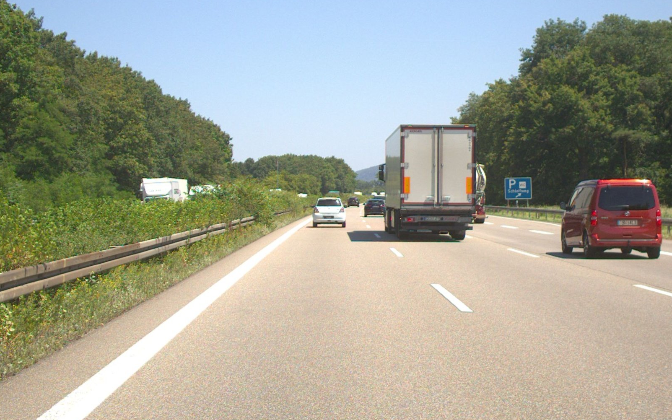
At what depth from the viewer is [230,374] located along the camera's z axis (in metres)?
12.2

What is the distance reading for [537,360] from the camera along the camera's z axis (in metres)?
13.2

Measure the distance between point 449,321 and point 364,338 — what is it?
7.98ft

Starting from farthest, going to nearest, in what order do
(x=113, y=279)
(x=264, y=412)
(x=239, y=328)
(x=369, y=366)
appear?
(x=113, y=279) → (x=239, y=328) → (x=369, y=366) → (x=264, y=412)

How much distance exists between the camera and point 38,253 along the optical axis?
15.8 metres

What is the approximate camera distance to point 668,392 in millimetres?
11215

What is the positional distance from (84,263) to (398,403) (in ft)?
28.8

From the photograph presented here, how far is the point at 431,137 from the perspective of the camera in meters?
48.1

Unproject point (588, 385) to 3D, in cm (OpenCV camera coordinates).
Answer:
(204, 140, 1158)

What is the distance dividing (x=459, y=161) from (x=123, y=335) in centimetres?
3346

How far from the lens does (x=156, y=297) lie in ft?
69.0

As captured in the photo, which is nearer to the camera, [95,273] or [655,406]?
[655,406]

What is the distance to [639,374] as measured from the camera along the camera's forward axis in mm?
12388

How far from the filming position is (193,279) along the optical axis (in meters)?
25.9

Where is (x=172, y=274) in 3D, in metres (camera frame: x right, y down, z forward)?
(-2.86, 1.13, 25.22)

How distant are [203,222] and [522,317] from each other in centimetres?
1680

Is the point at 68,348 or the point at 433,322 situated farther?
the point at 433,322

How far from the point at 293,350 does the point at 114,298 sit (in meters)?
4.95

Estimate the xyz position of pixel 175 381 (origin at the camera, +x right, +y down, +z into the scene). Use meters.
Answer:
(-1.30, 1.39, 11.69)

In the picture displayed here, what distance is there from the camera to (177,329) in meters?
16.1

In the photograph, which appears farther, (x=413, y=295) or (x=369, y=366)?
(x=413, y=295)

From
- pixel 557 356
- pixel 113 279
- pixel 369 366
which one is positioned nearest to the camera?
pixel 369 366

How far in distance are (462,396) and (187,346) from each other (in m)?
4.22
